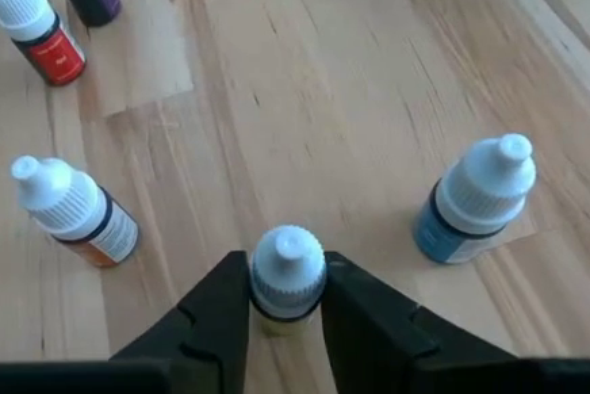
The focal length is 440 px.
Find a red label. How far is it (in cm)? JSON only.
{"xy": [58, 57], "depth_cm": 15.9}
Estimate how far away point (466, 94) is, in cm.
14.6
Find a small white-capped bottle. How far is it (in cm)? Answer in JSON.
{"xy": [73, 210], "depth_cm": 10.6}
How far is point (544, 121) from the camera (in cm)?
13.8
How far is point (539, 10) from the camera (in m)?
0.158
